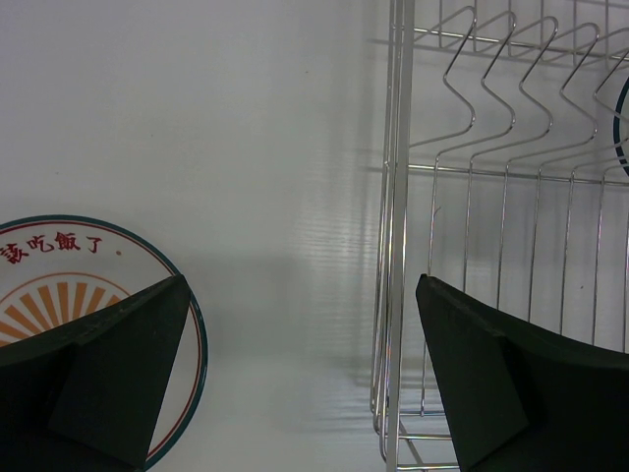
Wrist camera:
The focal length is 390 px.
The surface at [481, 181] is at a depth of 330mm.
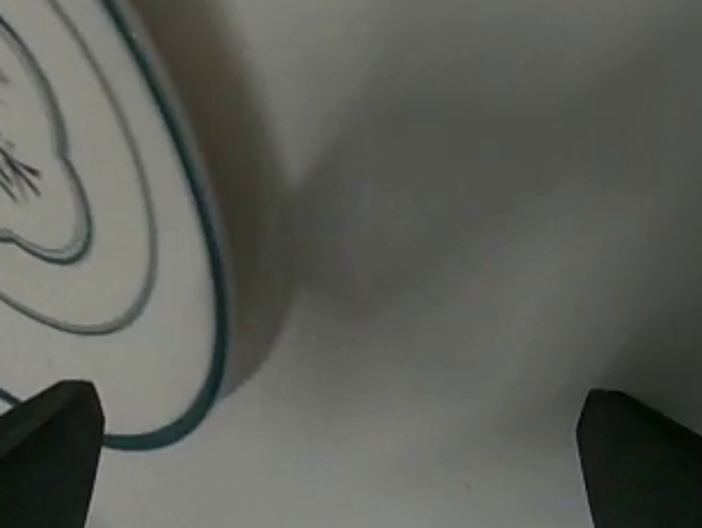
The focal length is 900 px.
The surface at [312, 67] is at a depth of 148mm.
